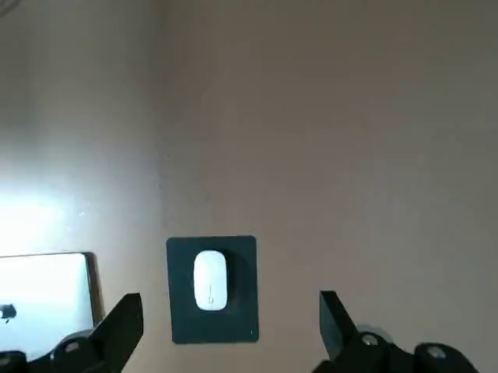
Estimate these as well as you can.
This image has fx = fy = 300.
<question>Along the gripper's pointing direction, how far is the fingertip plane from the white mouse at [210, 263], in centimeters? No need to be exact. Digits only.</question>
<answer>36</answer>
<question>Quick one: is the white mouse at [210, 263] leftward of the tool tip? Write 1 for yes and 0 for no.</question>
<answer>1</answer>
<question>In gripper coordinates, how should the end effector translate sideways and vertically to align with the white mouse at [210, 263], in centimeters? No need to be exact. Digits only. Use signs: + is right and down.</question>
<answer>-6, 12</answer>
